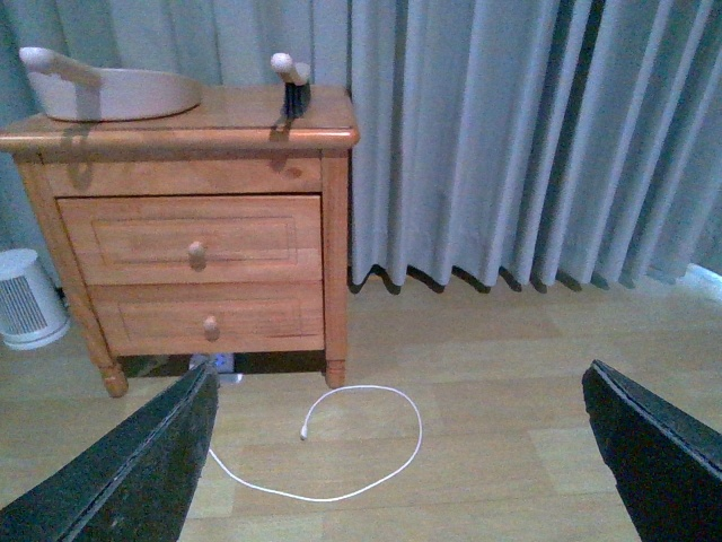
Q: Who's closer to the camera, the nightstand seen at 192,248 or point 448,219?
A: The nightstand seen at 192,248
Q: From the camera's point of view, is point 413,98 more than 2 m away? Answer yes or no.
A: No
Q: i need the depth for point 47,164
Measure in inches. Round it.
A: 24 in
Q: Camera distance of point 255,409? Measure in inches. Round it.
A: 33 in
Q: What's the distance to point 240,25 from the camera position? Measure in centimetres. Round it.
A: 83 cm
